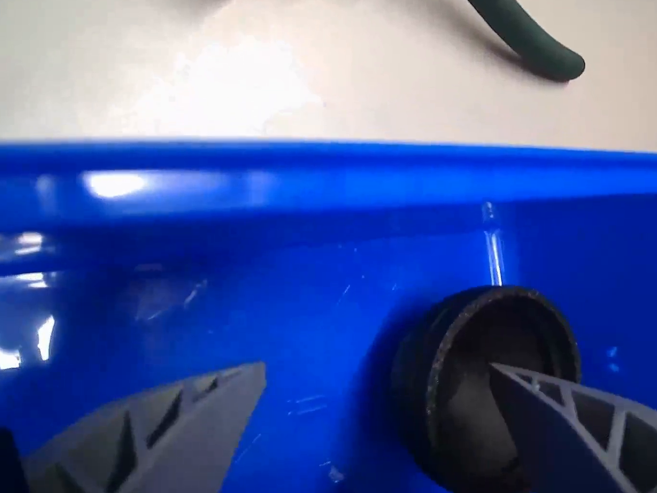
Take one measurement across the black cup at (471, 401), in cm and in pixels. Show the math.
Physical size ≈ 5.9 cm
Endpoints: (436, 483), (522, 287)
Apparent size = √((522 − 436)² + (483 − 287)²) = 214 px
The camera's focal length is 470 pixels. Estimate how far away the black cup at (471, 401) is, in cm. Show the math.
Depth = focal length × physical size / apparent size = 470 × 5.9 / 214 = 13.0 cm
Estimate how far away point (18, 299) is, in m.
0.097
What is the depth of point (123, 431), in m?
0.078
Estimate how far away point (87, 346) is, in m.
0.104
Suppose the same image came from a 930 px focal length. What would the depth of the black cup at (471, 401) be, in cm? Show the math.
Depth = focal length × physical size / apparent size = 930 × 5.9 / 214 = 25.6 cm
